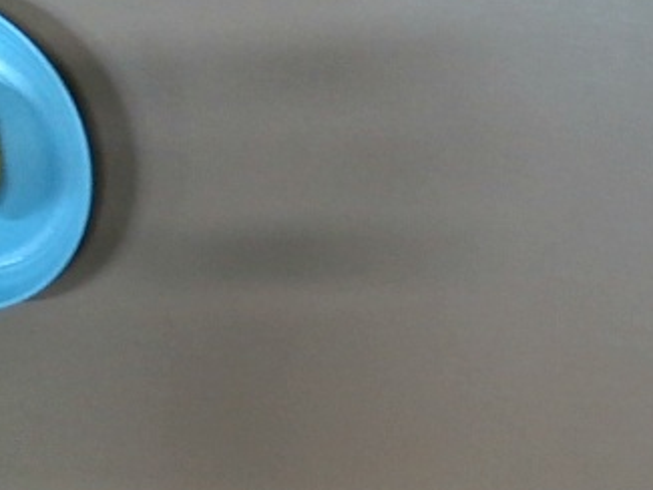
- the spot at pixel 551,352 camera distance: 0.462 meters.
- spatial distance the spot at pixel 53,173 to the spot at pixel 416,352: 0.246 meters.
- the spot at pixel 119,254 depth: 0.495 meters.
